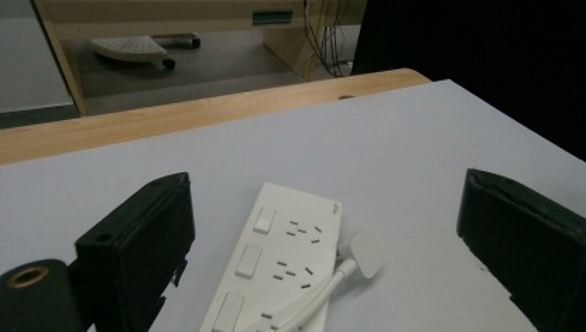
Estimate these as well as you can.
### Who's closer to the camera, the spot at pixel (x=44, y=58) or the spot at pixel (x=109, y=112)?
spot at pixel (x=44, y=58)

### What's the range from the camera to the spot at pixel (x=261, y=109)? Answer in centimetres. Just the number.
50.3

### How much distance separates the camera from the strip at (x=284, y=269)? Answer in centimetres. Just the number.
25.3

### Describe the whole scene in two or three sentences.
Two black gripper fingers reach over a table with a pale grey-white surface, where a white power strip with switches and sockets lies next to a white plug and cable. Behind the table's light wooden edge there is another wooden desk, with some dark cables hanging down and the wheeled base of a chair on the grey floor.

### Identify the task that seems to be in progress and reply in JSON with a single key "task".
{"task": "handling a white plug and its cable at a power strip"}

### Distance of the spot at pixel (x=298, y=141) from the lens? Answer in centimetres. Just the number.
42.1

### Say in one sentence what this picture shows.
A gripper's two black fingers are spread on either side of a white power strip and a white plug on a pale tabletop.

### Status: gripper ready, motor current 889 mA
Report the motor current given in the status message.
889 mA

